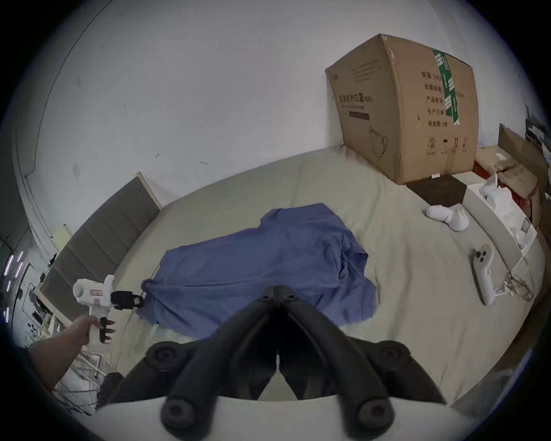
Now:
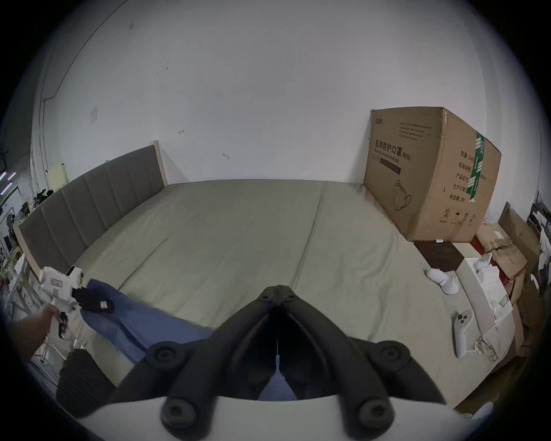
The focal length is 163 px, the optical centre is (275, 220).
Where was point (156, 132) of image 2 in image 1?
[136, 164]
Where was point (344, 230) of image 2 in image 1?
[325, 193]
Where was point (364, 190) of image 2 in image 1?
[345, 149]
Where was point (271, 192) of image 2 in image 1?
[252, 181]
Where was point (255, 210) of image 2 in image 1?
[238, 203]
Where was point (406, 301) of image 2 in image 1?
[407, 251]
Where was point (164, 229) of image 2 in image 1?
[163, 247]
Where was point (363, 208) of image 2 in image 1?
[344, 167]
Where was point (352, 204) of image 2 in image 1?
[332, 166]
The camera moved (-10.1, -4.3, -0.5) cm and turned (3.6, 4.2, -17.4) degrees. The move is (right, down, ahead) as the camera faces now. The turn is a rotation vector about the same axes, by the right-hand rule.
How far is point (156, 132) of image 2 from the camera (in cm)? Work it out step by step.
Same point in image 1: (136, 164)
Lens distortion: too large to triangulate
Estimated depth ≈ 92.9 cm
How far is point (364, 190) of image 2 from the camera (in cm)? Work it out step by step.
Same point in image 1: (345, 149)
Lens distortion: too large to triangulate
Estimated depth ≈ 87.1 cm
